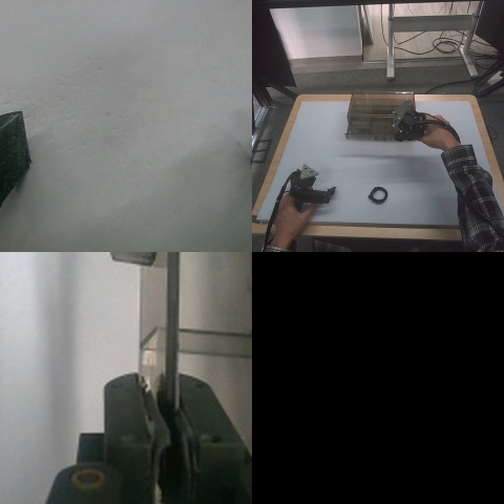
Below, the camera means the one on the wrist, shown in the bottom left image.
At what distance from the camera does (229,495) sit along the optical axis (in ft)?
0.247

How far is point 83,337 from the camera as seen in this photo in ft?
0.633

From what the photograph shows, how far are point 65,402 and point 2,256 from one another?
7.2 cm

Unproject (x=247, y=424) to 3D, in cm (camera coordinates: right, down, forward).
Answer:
(5.3, 2.0, 18.9)

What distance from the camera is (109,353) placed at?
0.637ft

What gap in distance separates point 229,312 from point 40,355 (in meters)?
0.088

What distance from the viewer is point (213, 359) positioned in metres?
0.195

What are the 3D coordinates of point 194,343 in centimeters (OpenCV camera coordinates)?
(3.1, -1.5, 19.5)

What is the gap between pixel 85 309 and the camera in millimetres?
196

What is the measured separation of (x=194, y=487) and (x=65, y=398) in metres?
0.118

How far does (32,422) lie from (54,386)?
1.8 cm

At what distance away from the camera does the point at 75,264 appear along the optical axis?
0.199m

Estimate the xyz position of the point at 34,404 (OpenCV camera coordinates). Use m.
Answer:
(-0.039, 0.011, 0.183)

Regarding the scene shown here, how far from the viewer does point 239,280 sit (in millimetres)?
202

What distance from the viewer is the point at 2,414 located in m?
0.180

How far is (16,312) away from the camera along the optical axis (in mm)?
189
